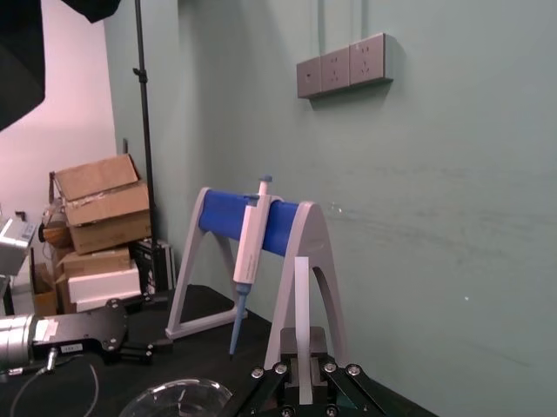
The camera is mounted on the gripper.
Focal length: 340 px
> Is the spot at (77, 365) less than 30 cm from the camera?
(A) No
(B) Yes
(A) No
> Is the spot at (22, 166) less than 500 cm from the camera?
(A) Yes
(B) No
(A) Yes
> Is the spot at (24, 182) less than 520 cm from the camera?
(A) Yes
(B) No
(A) Yes
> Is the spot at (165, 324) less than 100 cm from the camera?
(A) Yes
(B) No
(A) Yes
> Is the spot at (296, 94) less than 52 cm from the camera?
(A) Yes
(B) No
(B) No
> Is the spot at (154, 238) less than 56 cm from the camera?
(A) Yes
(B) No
(B) No
